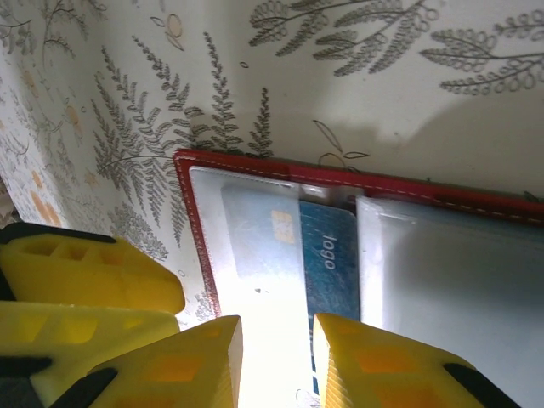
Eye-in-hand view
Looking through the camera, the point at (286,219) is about 4.4 in away.
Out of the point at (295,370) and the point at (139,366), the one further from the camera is the point at (295,370).
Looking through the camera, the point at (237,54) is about 4.0 in away.
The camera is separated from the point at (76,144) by 8.6 in.
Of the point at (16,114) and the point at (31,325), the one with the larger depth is the point at (16,114).
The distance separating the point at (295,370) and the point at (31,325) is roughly 4.3 in.
